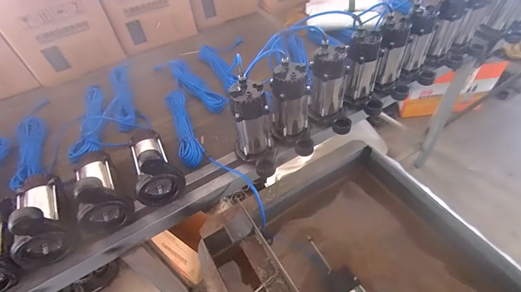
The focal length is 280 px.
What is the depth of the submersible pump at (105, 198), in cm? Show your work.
Opposite edges: (102, 151), (102, 234)
Real size ≈ 21.2 cm
Apparent size = 234 - 151 = 83 px
Distance = focal length * real size / apparent size = 280 * 21.2 / 83 = 71.5 cm
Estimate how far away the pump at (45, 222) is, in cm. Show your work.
Opposite edges: (41, 174), (41, 267)
Real size ≈ 22.6 cm
Apparent size = 267 - 174 = 93 px
Distance = focal length * real size / apparent size = 280 * 22.6 / 93 = 68.0 cm
